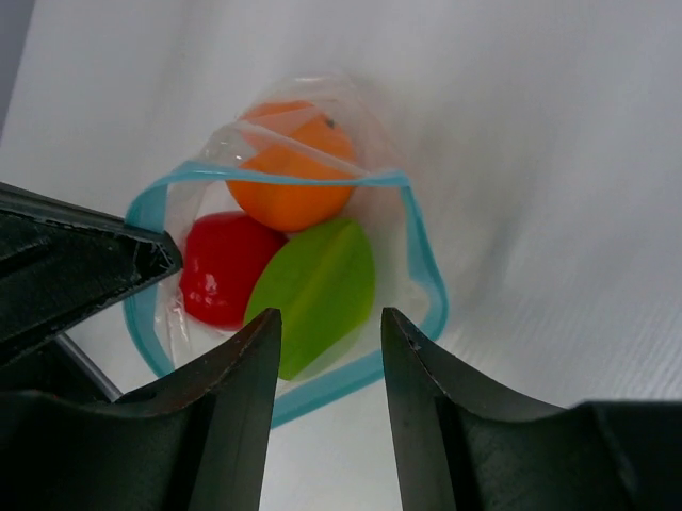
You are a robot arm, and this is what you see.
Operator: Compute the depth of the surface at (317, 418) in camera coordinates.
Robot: It's 28.4 cm away.
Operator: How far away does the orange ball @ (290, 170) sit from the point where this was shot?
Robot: About 21.3 cm from the camera.
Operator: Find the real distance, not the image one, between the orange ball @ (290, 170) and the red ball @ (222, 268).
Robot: They're about 7.2 cm apart.
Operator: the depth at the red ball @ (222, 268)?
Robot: Somewhere near 24.1 cm.
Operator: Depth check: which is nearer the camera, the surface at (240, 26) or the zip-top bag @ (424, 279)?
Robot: The zip-top bag @ (424, 279) is closer.
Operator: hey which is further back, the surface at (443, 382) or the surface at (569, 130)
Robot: My answer is the surface at (569, 130).
